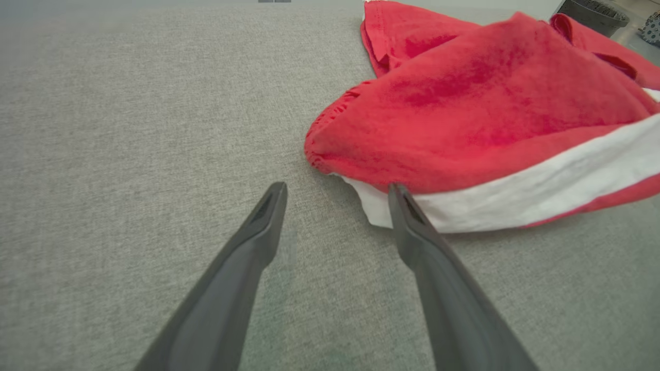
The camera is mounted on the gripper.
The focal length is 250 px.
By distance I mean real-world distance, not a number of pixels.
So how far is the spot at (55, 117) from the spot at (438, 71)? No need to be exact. around 22 centimetres
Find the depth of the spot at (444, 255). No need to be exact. around 7 centimetres
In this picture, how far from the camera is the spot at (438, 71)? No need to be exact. around 12 centimetres
